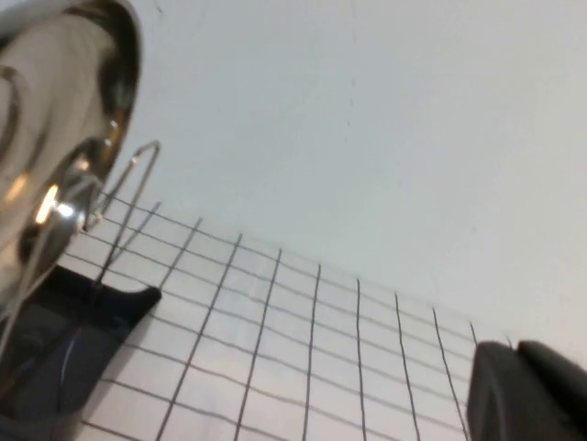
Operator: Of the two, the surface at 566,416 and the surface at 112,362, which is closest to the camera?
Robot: the surface at 566,416
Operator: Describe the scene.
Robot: A wire grid, like part of a rack, runs across the view in front of a plain pale background. At the left edge there is a shiny, rounded metallic object with a dark object below it. A blurry dark shape, probably part of the gripper, is in the lower right corner.
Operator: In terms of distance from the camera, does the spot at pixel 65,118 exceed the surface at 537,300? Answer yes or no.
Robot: no
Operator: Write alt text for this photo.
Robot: A wire grid against a pale background, with a shiny rounded metallic object at the left edge.
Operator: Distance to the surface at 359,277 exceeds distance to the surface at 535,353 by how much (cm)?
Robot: 55.1 cm
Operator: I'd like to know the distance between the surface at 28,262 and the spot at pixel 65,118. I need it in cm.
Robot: 9.8 cm
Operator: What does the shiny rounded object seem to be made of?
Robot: It seems to be made of polished metal, perhaps stainless steel.
